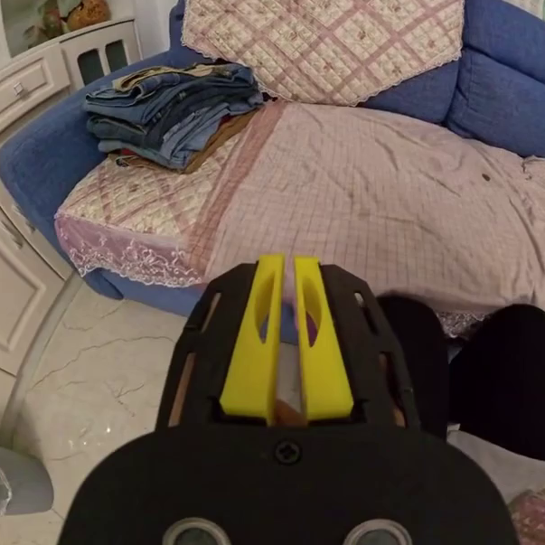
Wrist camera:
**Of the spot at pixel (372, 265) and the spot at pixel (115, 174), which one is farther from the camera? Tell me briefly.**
The spot at pixel (115, 174).

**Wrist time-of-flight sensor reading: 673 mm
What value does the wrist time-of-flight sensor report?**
The wrist time-of-flight sensor reports 673 mm.

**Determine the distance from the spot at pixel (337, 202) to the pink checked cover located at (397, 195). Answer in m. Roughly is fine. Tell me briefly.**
0.16 m or so.

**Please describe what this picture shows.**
The picture shows a gripper with yellow fingers in front of a blue sofa that is draped with pink and cream covers and holds a pile of folded clothes, with pale cabinets to the left.

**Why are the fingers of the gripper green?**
The gripper's fingers are not green; they are yellow.

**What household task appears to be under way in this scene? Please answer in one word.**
Laundry

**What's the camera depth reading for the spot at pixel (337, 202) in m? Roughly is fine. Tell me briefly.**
Close to 0.56 m.

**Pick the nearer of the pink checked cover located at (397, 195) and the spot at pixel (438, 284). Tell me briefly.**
That would be the spot at pixel (438, 284).

